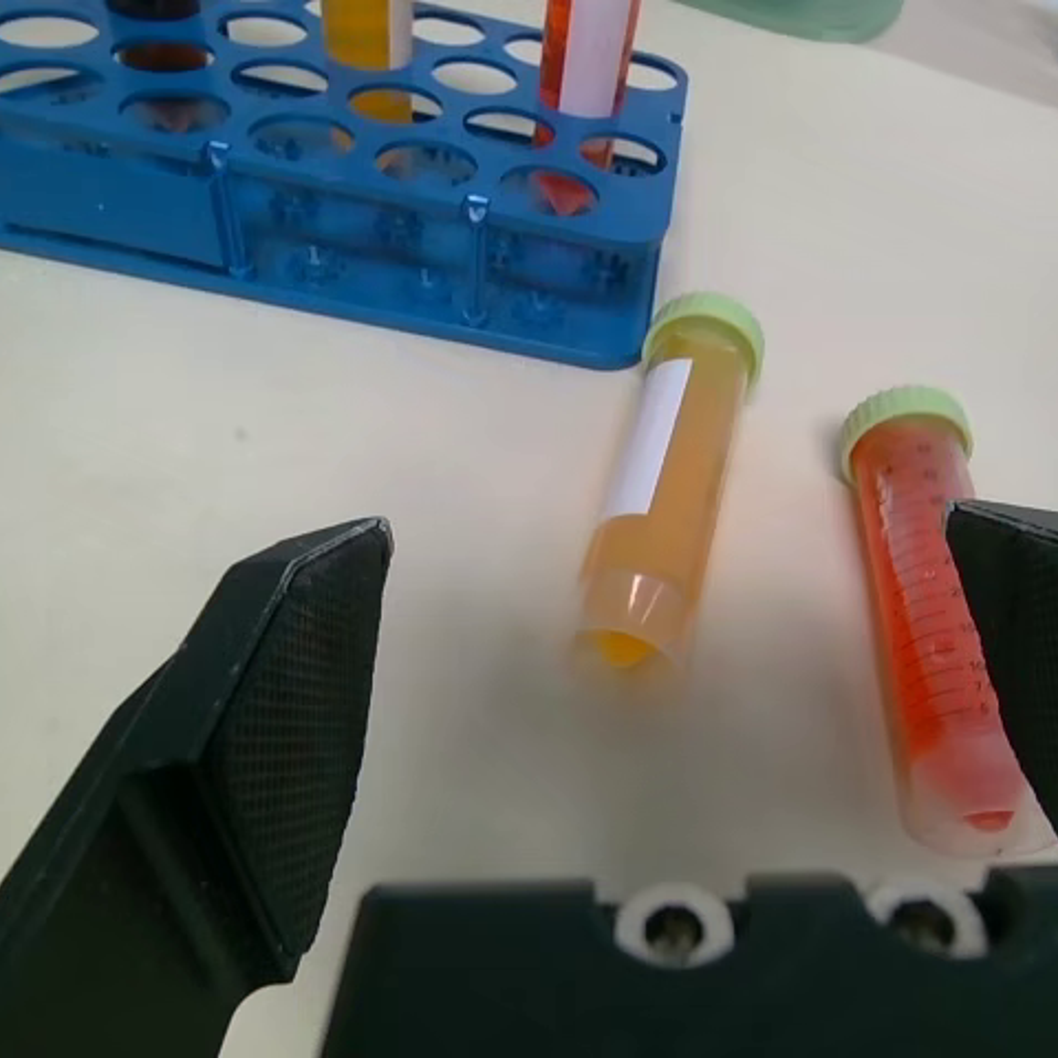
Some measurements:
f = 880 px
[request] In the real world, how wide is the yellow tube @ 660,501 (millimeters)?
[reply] 25
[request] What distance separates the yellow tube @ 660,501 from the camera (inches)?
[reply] 7.5
